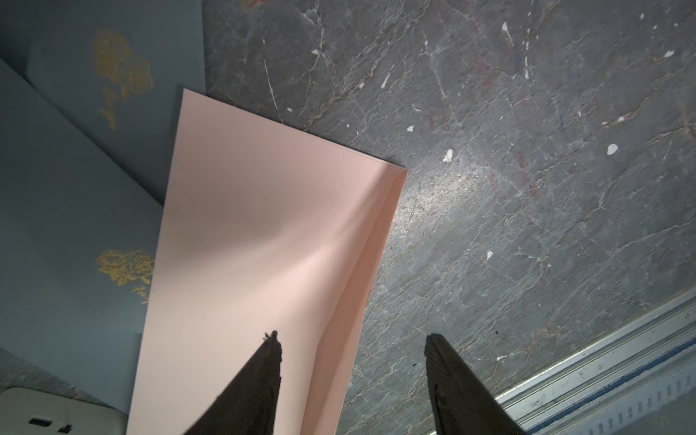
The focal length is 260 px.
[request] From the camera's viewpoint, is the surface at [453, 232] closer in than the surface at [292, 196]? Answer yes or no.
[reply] no
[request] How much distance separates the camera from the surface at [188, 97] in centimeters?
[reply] 11.3 cm
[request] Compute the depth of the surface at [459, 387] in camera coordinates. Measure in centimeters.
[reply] 7.0 cm
